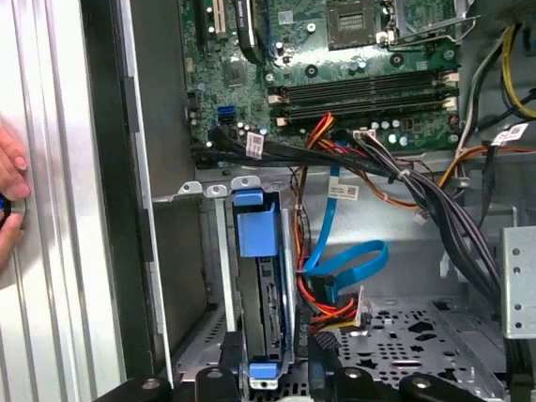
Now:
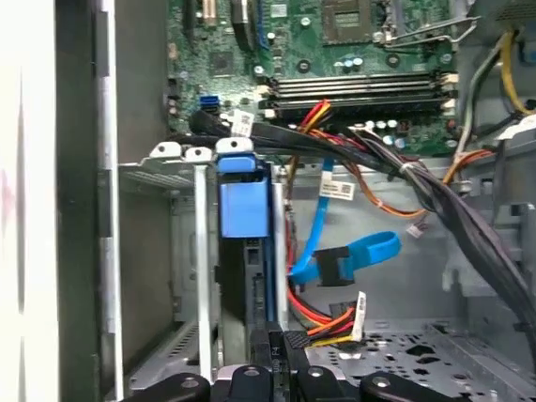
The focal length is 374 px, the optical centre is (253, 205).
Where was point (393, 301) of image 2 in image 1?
[401, 282]
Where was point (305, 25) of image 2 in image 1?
[311, 31]
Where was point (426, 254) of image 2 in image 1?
[431, 239]
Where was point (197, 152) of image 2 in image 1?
[215, 189]
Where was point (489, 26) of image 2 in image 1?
[491, 21]
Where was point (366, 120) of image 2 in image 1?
[371, 122]
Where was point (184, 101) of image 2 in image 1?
[203, 111]
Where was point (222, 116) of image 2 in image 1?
[238, 125]
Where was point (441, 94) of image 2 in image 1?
[443, 92]
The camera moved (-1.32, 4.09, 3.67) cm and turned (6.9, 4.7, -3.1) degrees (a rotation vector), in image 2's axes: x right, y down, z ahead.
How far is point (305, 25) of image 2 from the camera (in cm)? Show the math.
Match in image 1: (311, 31)
Lens distortion: small
Without the rotation = (311, 31) rotated by (-6.9, -4.7, 3.1) degrees = (286, 87)
Shift in y = 87 - 25 = 62 px
Pixels from centre = 87 - 205 = -118 px
Depth = (focal length · move down - pixels from centre · move ahead) / shift = (374 · 4.09 - (-118) · 3.67) / 62 = (1529.66 - (-433.06)) / 62 = 1962.72 / 62 = 31.7 cm
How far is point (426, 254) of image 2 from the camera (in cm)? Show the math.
Match in image 1: (431, 239)
Lens distortion: small
Without the rotation = (431, 239) rotated by (-6.9, -4.7, 3.1) degrees = (394, 292)
Shift in y = 292 - 254 = 38 px
Pixels from centre = 292 - 205 = 87 px
Depth = (focal length · move down - pixels from centre · move ahead) / shift = (374 · 4.09 - 87 · 3.67) / 38 = (1529.66 - 319.29) / 38 = 1210.37 / 38 = 31.9 cm
